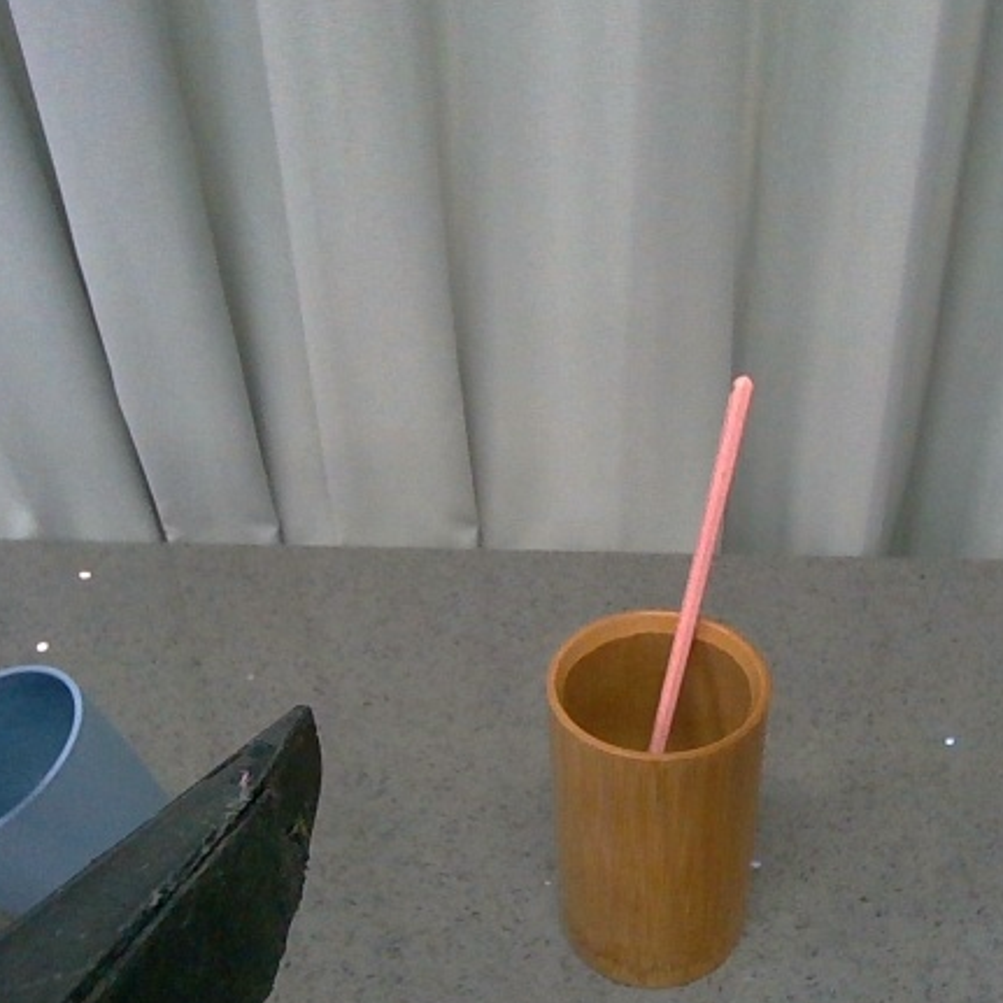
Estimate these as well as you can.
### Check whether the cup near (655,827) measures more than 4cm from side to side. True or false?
True.

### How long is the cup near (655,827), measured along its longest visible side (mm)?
148mm.

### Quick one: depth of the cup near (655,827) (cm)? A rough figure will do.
32cm.

